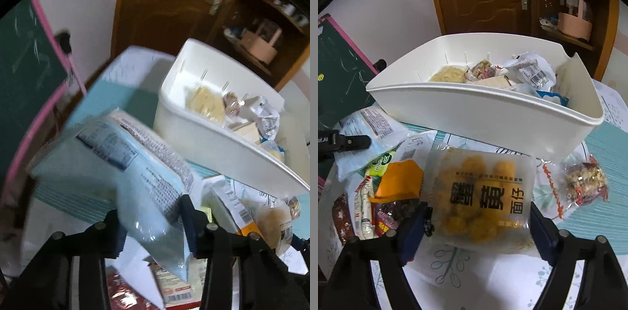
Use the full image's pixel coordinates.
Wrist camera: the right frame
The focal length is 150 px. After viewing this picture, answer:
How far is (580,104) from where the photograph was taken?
0.422 ft

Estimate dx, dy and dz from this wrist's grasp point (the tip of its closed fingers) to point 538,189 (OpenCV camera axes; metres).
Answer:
(0.066, -0.008, 0.016)

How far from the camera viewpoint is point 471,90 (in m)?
0.109

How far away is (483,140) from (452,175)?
0.073 meters

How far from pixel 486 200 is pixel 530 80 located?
211mm

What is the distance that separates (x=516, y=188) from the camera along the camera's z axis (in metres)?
0.105

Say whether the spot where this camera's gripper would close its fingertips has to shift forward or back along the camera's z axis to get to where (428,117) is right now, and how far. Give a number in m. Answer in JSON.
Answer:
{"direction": "forward", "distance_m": 0.051}

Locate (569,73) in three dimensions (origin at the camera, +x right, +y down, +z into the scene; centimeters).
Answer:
(16.9, -14.9, 18.9)

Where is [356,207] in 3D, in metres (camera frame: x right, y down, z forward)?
(-0.135, 0.058, 0.120)

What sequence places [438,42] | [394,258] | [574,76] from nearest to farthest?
[394,258]
[574,76]
[438,42]

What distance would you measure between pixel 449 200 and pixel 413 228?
38mm

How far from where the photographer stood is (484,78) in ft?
0.820

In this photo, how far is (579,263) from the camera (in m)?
0.089

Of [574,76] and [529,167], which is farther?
[574,76]

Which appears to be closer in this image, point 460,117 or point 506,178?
point 506,178

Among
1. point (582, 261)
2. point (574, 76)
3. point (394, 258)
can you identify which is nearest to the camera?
point (394, 258)

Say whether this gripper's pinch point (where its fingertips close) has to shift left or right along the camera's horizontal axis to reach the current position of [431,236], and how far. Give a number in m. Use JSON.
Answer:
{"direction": "left", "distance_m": 0.038}

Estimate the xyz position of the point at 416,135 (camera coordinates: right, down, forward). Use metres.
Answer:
(-0.080, -0.028, 0.195)

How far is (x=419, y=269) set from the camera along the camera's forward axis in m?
0.111

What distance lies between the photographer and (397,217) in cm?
12.5

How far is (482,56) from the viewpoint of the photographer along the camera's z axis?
289 mm

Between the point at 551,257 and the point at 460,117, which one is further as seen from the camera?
the point at 460,117

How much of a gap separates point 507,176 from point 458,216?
0.048m

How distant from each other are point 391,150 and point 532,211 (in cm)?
18.2

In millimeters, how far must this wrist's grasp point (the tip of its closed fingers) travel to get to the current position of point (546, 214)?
72

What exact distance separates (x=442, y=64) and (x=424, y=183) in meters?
0.323

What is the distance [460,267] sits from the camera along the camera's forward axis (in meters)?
0.110
